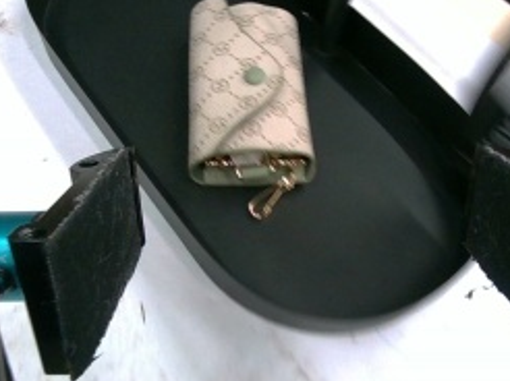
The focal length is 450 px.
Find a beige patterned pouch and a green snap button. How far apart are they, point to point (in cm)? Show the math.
Beige patterned pouch: pixel (249, 143), depth ≈ 20.9 cm
Green snap button: pixel (253, 77), depth ≈ 21.8 cm
Gap in the image plane ≈ 3.3 cm
Depth gap = 21.8 − 20.9 = 0.9 cm
Straight-line distance = √(gap in the image plane² + depth gap²) = √(3.3² + 0.9²) = 3.4 cm
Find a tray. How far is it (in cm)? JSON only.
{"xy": [353, 249], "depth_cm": 21.5}
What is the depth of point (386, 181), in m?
0.235
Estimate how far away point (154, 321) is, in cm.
19.4
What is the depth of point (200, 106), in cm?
21.6
